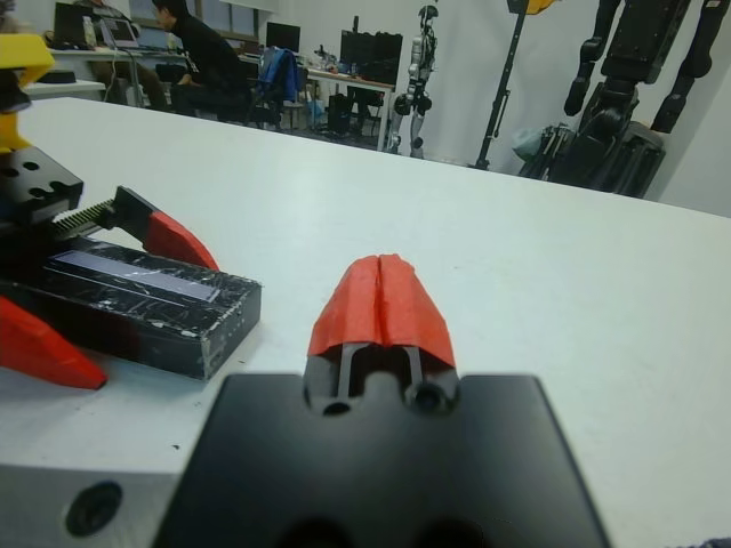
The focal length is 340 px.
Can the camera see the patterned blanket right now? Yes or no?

no

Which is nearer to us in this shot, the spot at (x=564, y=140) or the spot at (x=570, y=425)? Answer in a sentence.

Measured from the camera, the closer of the spot at (x=564, y=140) and the spot at (x=570, y=425) is the spot at (x=570, y=425).

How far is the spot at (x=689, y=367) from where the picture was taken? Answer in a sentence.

The spot at (x=689, y=367) is at a depth of 0.22 meters.

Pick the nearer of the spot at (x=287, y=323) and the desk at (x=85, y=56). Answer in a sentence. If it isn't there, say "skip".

Of the spot at (x=287, y=323) and the desk at (x=85, y=56), the camera is closer to the spot at (x=287, y=323).

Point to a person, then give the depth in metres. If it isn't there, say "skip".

(x=201, y=64), 1.82 meters

